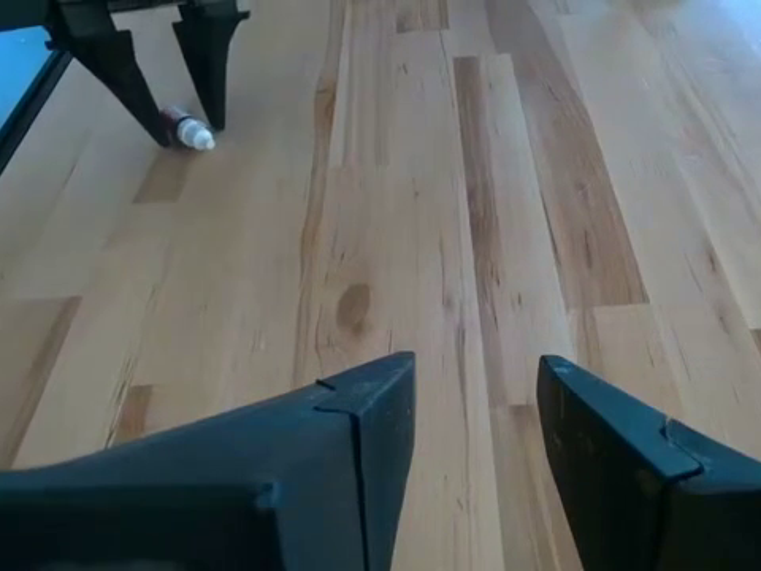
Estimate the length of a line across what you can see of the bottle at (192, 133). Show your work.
True size ≈ 4.1 cm
Endpoints: (168, 108), (209, 150)
Size in pixels = √((209 - 168)² + (150 - 108)²) = 59 px
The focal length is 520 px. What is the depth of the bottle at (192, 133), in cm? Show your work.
Distance = focal length · true size / size in pixels = 520 · 4.1 / 59 = 36.1 cm
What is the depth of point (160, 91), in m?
0.394
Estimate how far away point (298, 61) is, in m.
0.405
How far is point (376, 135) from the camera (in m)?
0.350
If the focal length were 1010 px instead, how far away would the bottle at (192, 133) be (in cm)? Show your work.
Distance = focal length · true size / size in pixels = 1010 · 4.1 / 59 = 70.2 cm
